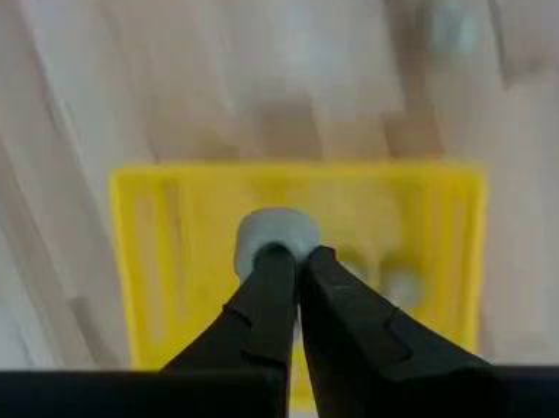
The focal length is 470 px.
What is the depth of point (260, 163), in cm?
24.5
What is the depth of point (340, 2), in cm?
21.7
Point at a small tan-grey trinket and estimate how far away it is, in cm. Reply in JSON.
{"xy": [275, 238], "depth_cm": 10.6}
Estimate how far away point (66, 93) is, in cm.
25.7
